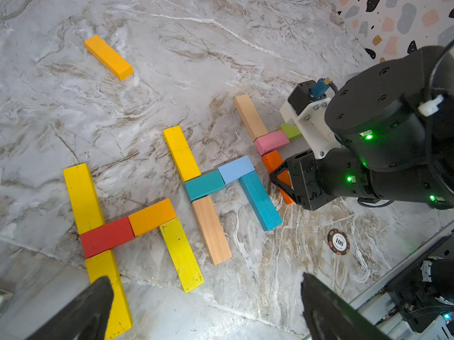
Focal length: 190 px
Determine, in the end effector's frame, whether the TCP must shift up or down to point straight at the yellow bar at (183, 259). Down.
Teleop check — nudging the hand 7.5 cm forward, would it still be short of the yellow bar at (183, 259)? Yes.
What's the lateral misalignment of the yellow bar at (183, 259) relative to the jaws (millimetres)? 30 mm to the left.
